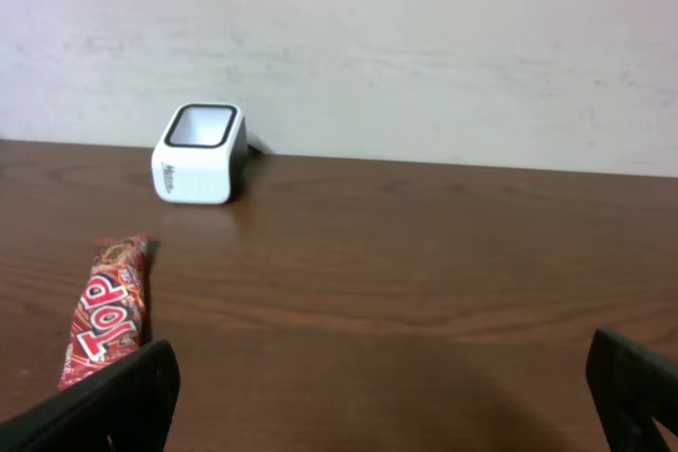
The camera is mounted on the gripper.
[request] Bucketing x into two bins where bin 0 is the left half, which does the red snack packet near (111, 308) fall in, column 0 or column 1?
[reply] column 0
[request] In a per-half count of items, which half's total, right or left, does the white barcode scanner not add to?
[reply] right
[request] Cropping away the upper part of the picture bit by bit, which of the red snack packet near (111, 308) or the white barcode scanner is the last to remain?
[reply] the red snack packet
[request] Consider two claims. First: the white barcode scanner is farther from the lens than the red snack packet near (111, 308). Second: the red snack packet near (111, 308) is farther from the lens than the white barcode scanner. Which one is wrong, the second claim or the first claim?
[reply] the second claim
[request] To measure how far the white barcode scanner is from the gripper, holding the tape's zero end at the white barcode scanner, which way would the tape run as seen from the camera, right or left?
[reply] right
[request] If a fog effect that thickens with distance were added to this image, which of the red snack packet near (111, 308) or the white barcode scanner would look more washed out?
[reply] the white barcode scanner
